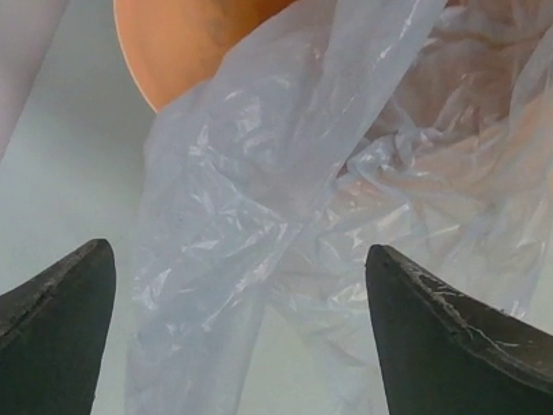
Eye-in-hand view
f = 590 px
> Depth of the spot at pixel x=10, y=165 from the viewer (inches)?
26.3 in
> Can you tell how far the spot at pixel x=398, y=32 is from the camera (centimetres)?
18.3 cm
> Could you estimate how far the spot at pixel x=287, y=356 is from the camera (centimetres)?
47.3 cm
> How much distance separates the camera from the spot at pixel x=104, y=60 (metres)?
0.619 m
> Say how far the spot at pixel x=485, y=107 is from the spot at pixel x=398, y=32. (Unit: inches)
1.4 in
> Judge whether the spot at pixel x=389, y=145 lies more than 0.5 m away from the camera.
nope
